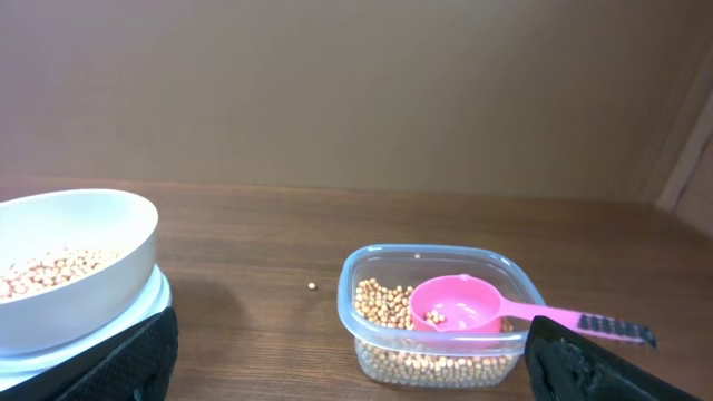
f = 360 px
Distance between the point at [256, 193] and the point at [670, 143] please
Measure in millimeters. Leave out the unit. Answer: 691
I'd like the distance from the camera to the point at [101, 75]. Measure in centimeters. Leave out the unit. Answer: 55.3
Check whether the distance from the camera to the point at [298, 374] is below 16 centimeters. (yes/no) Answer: no
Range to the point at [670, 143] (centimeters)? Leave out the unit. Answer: 59.2
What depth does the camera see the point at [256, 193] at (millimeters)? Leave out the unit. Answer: 604
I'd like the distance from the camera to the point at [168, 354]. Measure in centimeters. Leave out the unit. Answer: 9.0
